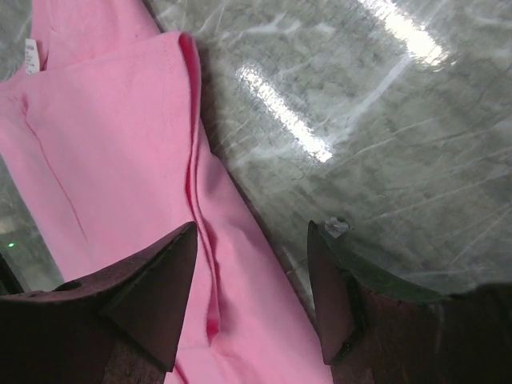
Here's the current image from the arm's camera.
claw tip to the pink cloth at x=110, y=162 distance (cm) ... 11.9
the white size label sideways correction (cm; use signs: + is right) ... -17.0
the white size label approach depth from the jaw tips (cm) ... 14.0
